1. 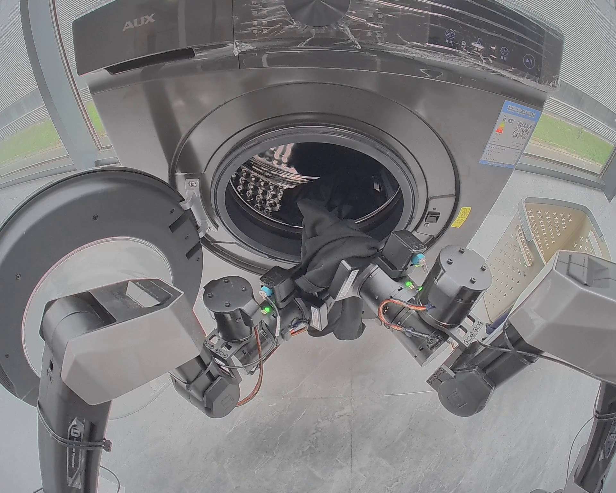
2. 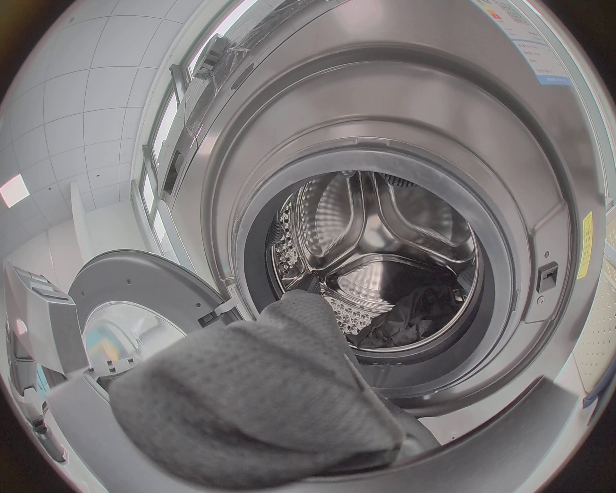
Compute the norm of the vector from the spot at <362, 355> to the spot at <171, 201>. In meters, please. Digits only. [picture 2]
0.457
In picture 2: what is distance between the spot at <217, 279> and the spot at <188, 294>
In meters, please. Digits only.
0.061
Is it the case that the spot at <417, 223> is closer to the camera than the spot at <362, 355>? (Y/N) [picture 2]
N
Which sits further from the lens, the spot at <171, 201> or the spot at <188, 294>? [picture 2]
spot at <171, 201>
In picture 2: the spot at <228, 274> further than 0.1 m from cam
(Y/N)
Y
